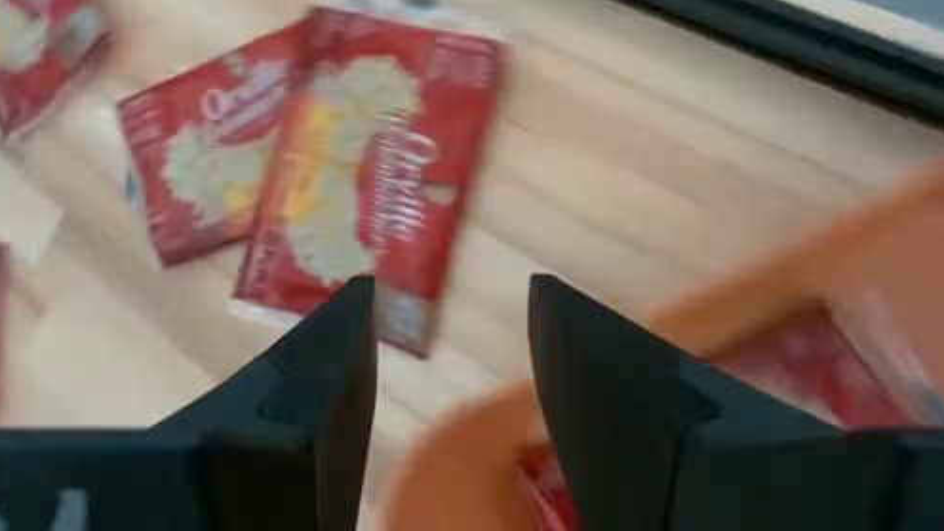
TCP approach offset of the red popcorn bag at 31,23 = 35 cm
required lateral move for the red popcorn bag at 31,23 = left
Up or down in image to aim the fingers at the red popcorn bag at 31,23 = up
